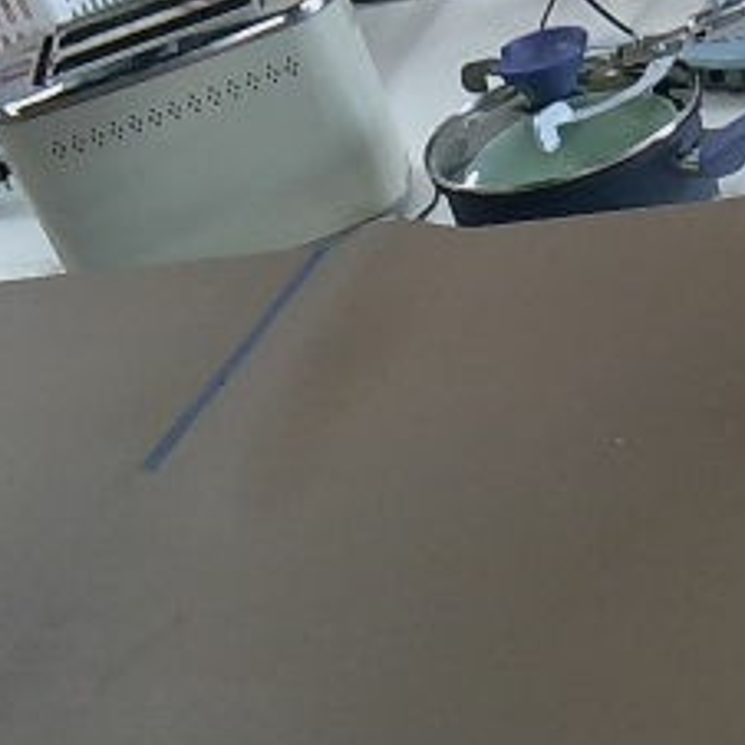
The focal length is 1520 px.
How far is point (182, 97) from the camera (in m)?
0.958
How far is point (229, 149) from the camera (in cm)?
97.7
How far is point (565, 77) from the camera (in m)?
0.880
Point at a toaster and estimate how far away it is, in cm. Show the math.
Position in the image: (202, 120)
Endpoints: (26, 190), (370, 66)
Span in pixels = √((370 − 26)² + (190 − 66)²) = 366 px
True span ≈ 23.8 cm
Distance from the camera = focal length × true span ÷ span in pixels = 1520 × 23.8 ÷ 366 = 98.8 cm
